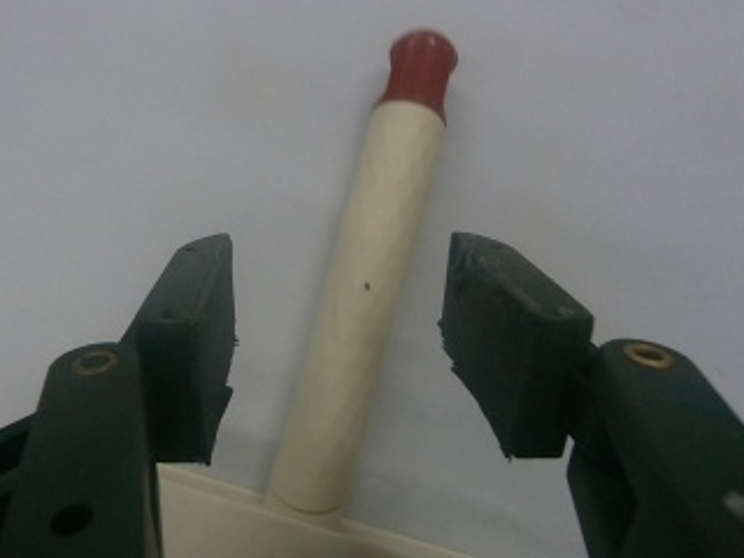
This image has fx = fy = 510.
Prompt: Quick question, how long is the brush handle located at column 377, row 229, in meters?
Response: Estimated 0.140 m.

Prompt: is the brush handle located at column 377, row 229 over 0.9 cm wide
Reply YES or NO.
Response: YES

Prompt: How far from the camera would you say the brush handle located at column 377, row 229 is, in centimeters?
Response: I'd estimate 13.7 cm.

